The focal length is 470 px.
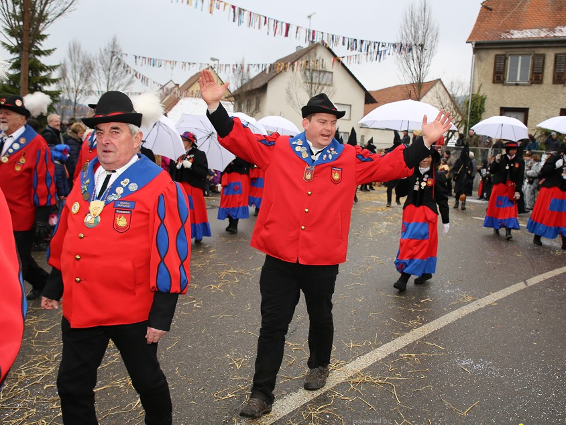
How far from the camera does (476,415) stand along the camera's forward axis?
331cm

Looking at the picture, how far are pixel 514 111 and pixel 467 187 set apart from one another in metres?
15.5

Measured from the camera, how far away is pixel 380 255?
8118 mm

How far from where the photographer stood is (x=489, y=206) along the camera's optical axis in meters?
10.2

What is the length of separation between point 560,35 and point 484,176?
15.7m

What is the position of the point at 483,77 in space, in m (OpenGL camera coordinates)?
(12.40, 8.32, -28.18)

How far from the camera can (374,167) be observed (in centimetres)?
355

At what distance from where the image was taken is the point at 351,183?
3.51 meters

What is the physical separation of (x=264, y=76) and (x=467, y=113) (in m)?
17.6

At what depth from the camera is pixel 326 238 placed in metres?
3.37

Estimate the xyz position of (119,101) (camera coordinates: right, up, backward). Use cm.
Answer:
(-93, 63, -271)

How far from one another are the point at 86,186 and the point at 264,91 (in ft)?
120

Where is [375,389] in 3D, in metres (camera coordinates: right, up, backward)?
(0.74, -1.40, -3.67)

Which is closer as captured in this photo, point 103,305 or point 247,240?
point 103,305

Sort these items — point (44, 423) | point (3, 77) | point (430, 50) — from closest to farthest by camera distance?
1. point (3, 77)
2. point (44, 423)
3. point (430, 50)

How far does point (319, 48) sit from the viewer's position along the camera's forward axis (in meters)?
36.8

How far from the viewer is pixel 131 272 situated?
8.47 ft

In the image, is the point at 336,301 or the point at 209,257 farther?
the point at 209,257

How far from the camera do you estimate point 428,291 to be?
20.6 ft

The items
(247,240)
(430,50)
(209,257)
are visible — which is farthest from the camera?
(430,50)

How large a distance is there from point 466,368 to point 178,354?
256 cm

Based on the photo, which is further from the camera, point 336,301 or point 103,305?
point 336,301

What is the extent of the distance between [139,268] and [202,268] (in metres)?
4.45
